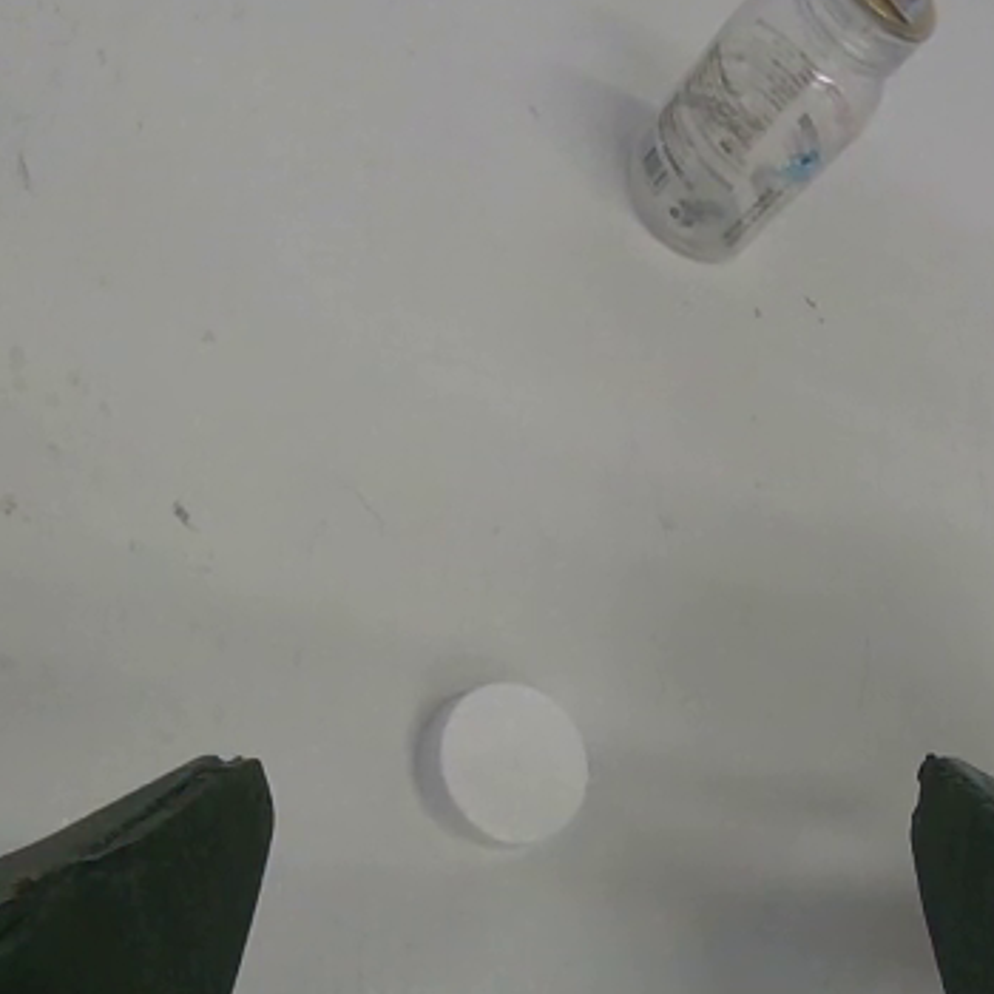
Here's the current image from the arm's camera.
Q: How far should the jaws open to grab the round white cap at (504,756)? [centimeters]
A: 4.0 cm or so.
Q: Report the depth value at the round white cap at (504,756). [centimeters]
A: Estimated at 25.9 cm.
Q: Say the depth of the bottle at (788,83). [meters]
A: Estimated at 0.307 m.
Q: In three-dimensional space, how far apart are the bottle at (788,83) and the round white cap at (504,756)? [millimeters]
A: About 203 mm.
